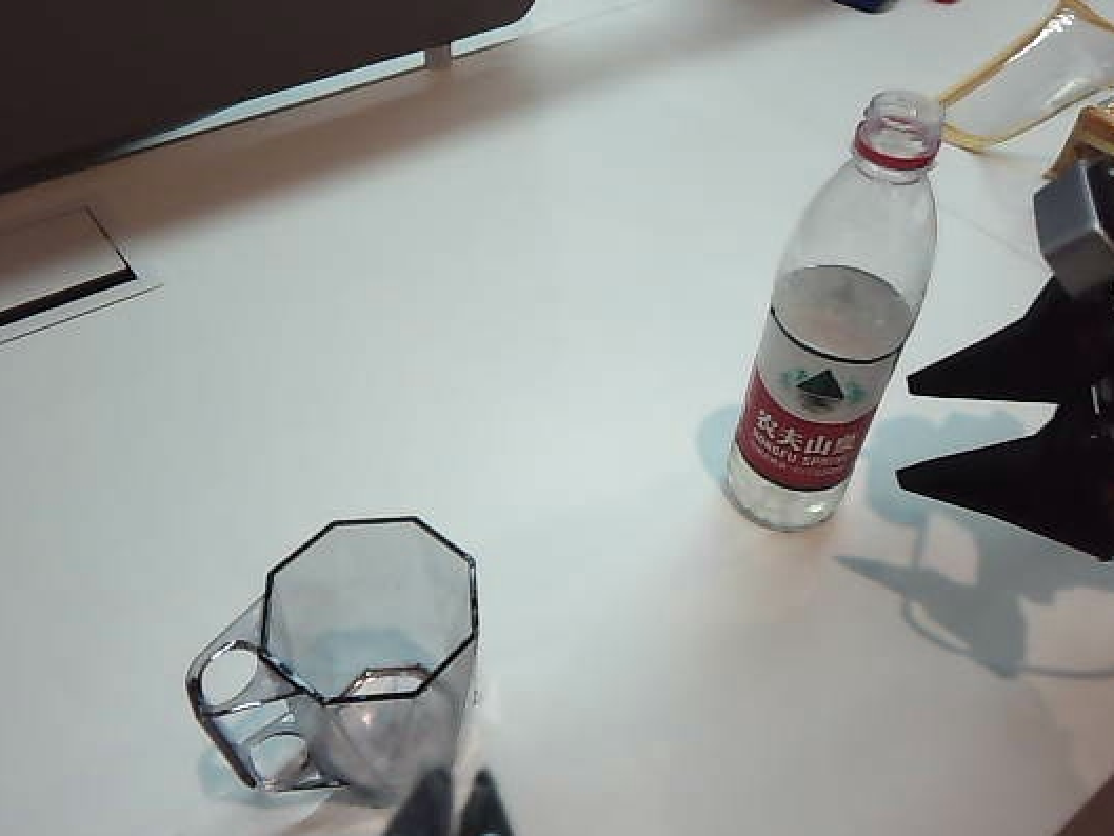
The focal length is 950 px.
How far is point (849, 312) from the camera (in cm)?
40.2
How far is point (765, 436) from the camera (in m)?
0.47
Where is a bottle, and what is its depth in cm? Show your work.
Location: (851, 283)
Edges: (776, 284), (906, 334)
Apparent size = √((906 - 776)² + (334 - 284)²) = 139 px
Real size ≈ 6.0 cm
Distance from the camera = focal length × real size / apparent size = 950 × 6.0 / 139 = 41.0 cm
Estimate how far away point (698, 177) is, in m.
0.73
